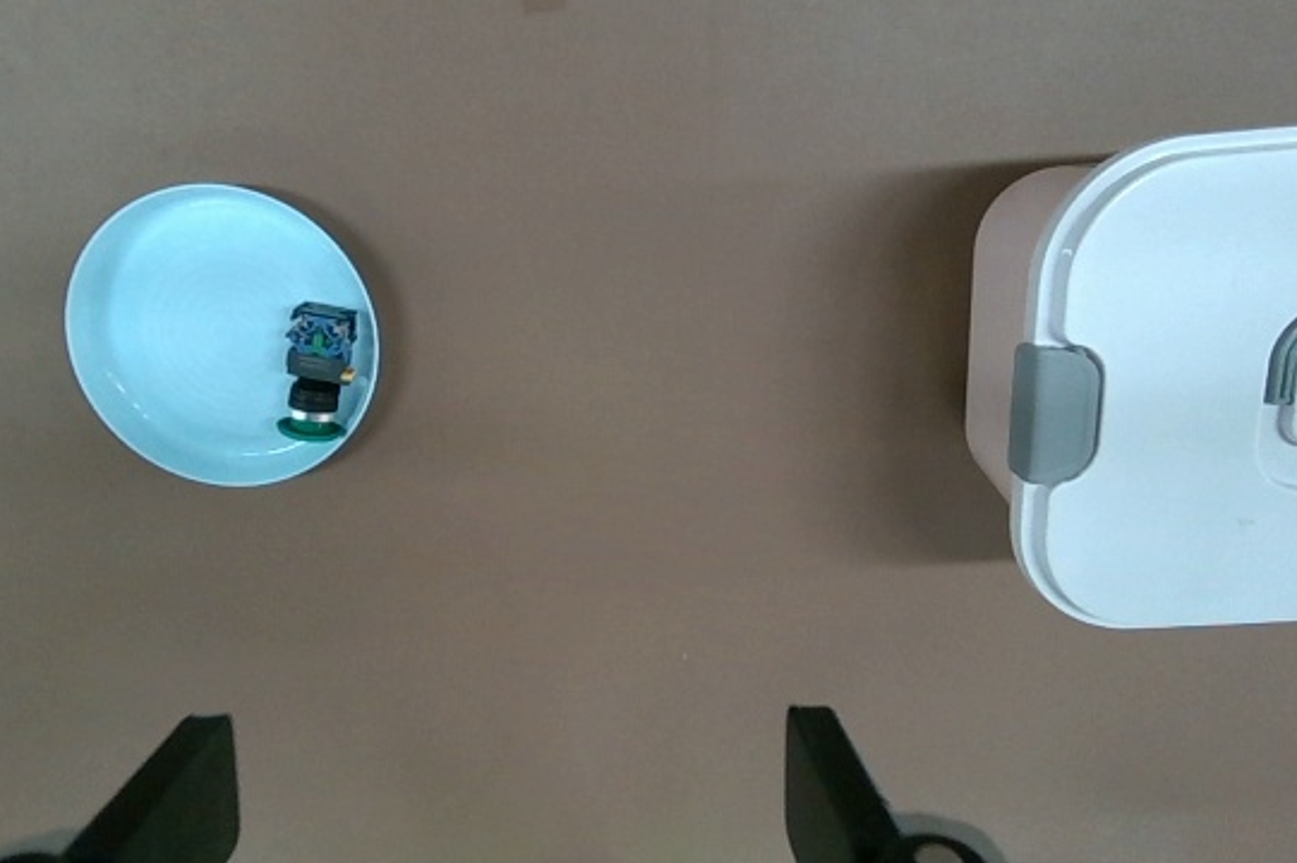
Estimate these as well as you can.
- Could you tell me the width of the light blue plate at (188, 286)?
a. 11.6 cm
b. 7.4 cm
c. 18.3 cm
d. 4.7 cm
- c. 18.3 cm
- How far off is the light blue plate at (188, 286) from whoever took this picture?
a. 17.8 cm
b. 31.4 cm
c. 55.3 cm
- c. 55.3 cm
